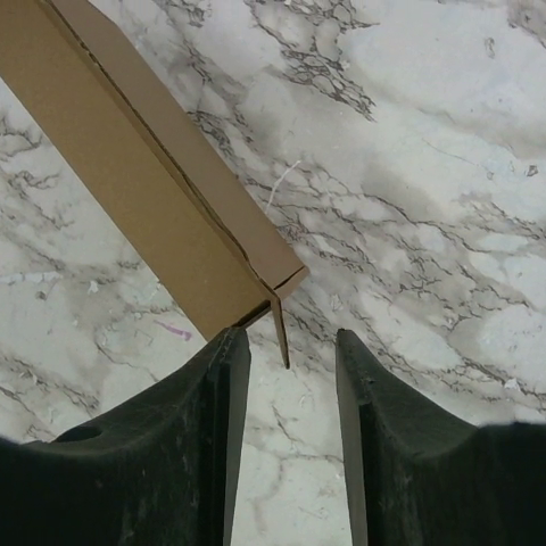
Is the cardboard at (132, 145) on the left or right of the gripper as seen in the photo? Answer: Left, that's it.
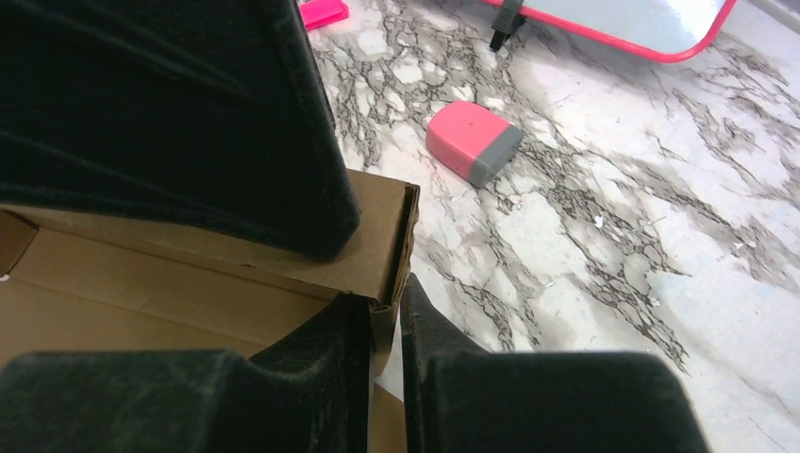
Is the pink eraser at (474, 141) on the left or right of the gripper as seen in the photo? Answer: Right, that's it.
